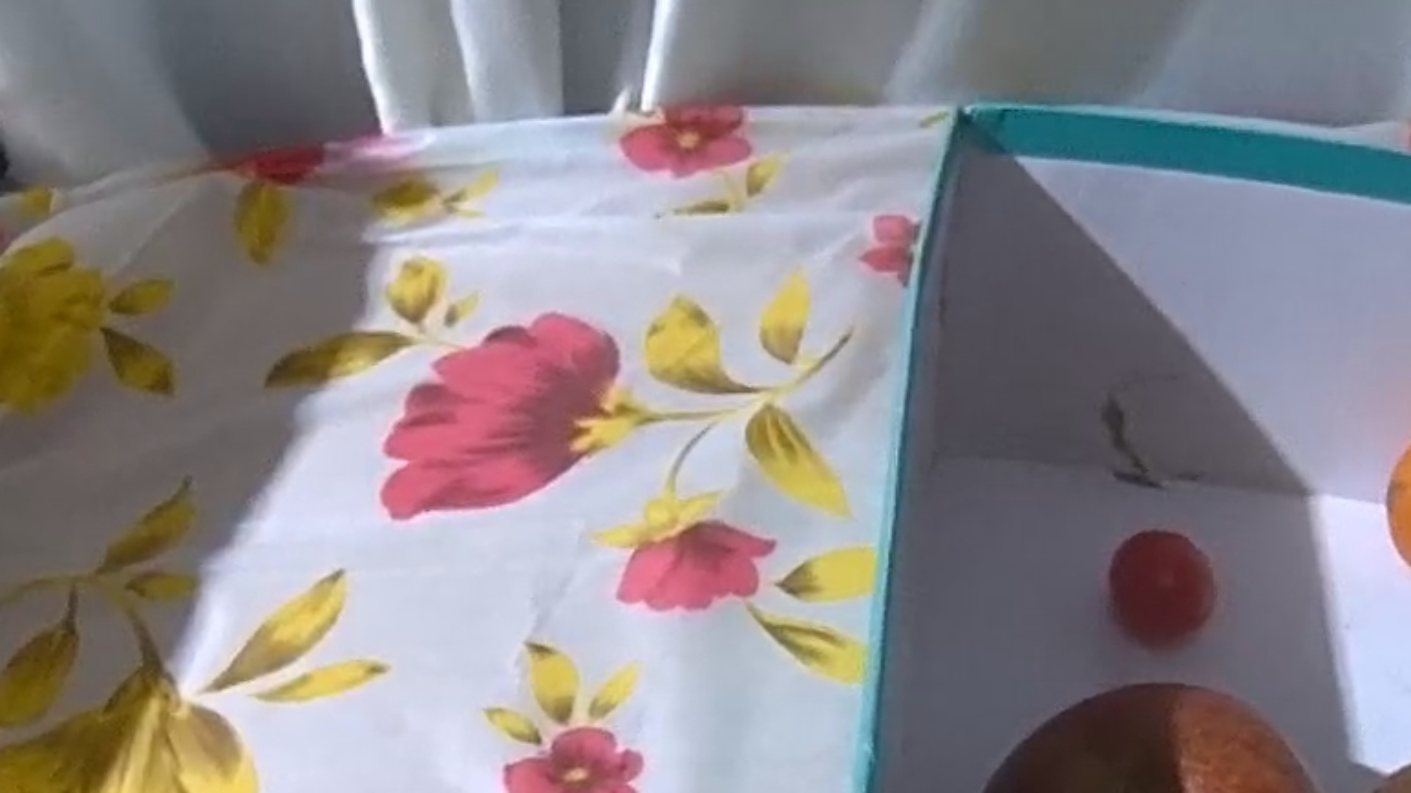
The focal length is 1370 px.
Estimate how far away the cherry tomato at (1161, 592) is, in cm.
32.8
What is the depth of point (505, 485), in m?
0.36
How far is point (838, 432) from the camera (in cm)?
37.8
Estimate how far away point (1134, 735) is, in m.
0.25
